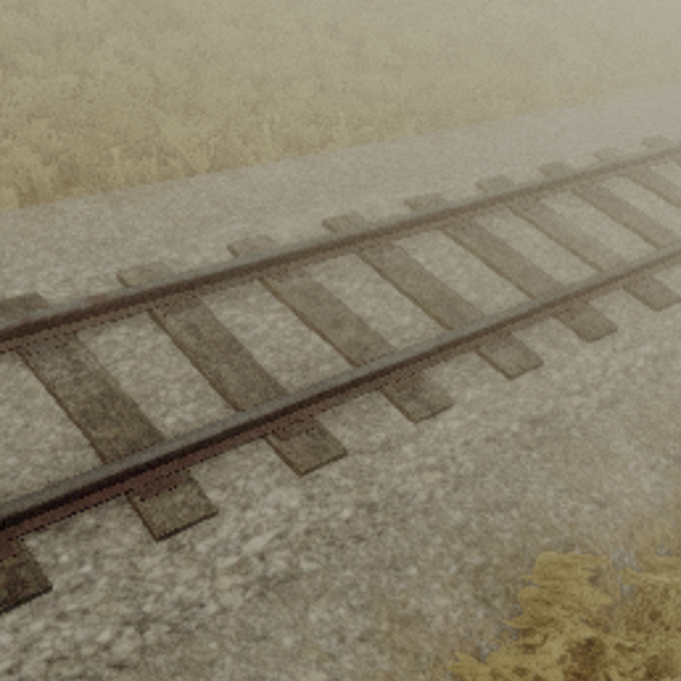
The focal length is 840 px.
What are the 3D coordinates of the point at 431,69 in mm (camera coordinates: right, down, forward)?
(1361, -3964, 13189)

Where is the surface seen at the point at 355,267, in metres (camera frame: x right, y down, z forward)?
(0.13, -0.61, 7.74)

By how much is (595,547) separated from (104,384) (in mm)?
3638

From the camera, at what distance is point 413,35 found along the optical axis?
13191 millimetres

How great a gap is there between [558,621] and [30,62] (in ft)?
29.5

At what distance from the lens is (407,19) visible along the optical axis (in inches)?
560

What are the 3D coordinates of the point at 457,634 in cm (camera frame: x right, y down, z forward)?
(73, 184, 506)

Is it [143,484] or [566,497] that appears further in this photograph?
[566,497]

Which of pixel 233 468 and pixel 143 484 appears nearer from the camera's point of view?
pixel 143 484

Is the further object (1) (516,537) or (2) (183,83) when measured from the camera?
(2) (183,83)

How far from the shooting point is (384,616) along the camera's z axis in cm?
502

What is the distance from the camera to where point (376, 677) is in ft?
15.4

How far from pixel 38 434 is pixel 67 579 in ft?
3.86

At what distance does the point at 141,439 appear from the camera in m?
5.51

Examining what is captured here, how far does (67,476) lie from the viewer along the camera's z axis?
523 cm

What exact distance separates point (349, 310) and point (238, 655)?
10.7 feet

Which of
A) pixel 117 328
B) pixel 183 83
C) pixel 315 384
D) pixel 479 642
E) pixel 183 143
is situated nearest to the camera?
pixel 479 642

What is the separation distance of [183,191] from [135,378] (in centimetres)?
303

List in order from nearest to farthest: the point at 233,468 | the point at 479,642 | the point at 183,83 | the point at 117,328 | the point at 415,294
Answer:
the point at 479,642, the point at 233,468, the point at 117,328, the point at 415,294, the point at 183,83

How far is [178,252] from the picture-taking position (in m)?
7.40

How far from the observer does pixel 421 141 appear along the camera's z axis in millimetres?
10527

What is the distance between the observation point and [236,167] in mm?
9725

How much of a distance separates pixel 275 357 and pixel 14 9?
8.17m
